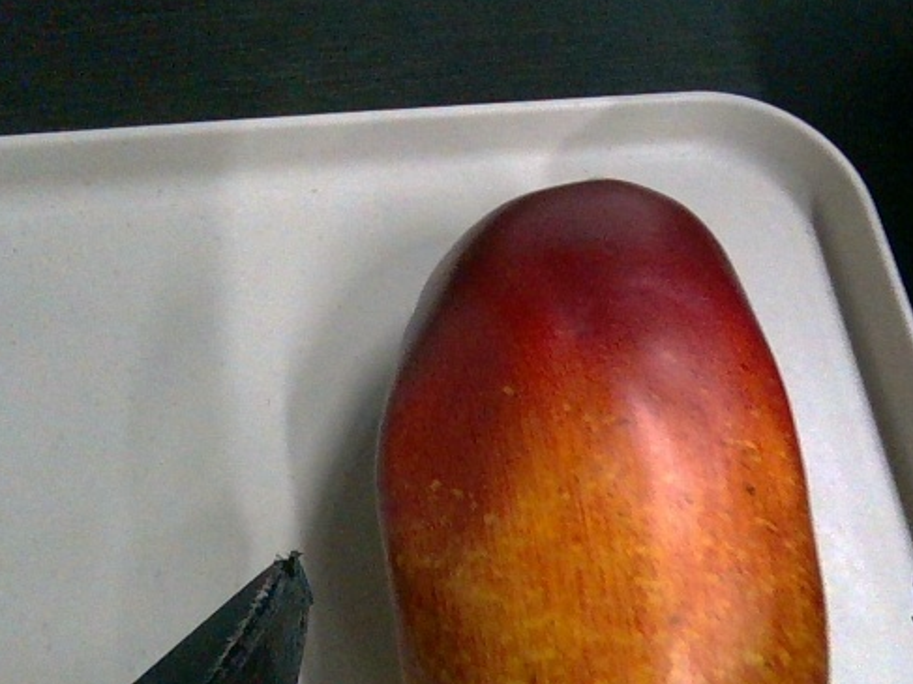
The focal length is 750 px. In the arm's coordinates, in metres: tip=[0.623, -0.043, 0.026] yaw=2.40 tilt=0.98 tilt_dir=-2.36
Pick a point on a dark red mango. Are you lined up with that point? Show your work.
Dark red mango: pixel (598, 495)
Going straight down, the gripper lands at: (608, 566)
Error right in the image ~ -0.003 m
Error up in the image ~ 0.004 m
Image right, in the arm's axes = (cos(yaw), sin(yaw)) = (cos(2.40), sin(2.40)) = (-0.737, 0.675)
Image up, in the arm's axes = (-sin(yaw), cos(yaw)) = (-0.675, -0.737)
Move = error right * image right + error up * image up = -0.003 * (-0.737, 0.675) + 0.004 * (-0.675, -0.737) = (0.000, -0.005) m
New position = tip + move = (0.623, -0.043) + (0.000, -0.005) = (0.623, -0.048) m
Length of the move = sqrt(0.000**2 + (-0.005)**2) = 0.005 m
Lined up (within 0.02 m)? 0.005 < 0.02, so yes
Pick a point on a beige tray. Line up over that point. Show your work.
Beige tray: pixel (113, 306)
Going straight down, the gripper lands at: (608, 566)
Error right in the image ~ -0.093 m
Error up in the image ~ 0.061 m
Image right, in the arm's axes = (cos(yaw), sin(yaw)) = (cos(2.40), sin(2.40)) = (-0.737, 0.675)
Image up, in the arm's axes = (-sin(yaw), cos(yaw)) = (-0.675, -0.737)
Move = error right * image right + error up * image up = -0.093 * (-0.737, 0.675) + 0.061 * (-0.675, -0.737) = (0.027, -0.108) m
New position = tip + move = (0.623, -0.043) + (0.027, -0.108) = (0.650, -0.151) m
Length of the move = sqrt(0.027**2 + (-0.108)**2) = 0.111 m
Lined up already (within 0.02 m)? 0.111 >= 0.02, so no
